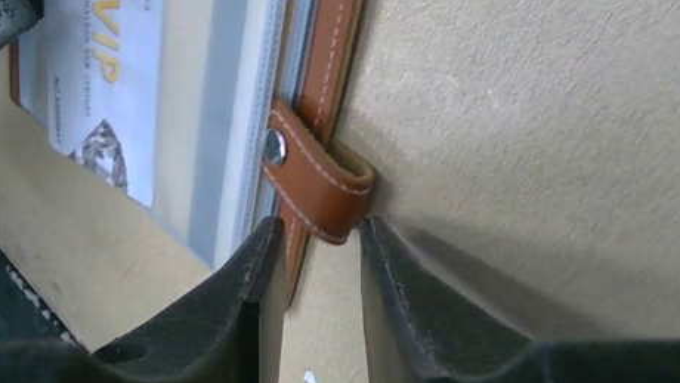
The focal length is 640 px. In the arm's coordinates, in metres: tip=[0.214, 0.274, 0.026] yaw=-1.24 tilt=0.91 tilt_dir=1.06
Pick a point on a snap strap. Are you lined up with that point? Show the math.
Snap strap: pixel (317, 185)
Where the gripper would land, going straight down: (334, 223)
Offset right in the image: about -0.005 m
Offset up in the image: about 0.008 m
Image right, in the arm's axes = (cos(yaw), sin(yaw)) = (cos(-1.24), sin(-1.24)) = (0.325, -0.946)
Image up, in the arm's axes = (-sin(yaw), cos(yaw)) = (0.946, 0.325)
Move = offset right * image right + offset up * image up = -0.005 * (0.325, -0.946) + 0.008 * (0.946, 0.325) = (0.006, 0.007) m
Target = tip + move = (0.214, 0.274) + (0.006, 0.007) = (0.220, 0.281) m
Length of the move = sqrt(0.006^2 + 0.007^2) = 0.009 m
Lined up (within 0.02 m)? 0.009 < 0.02, so yes
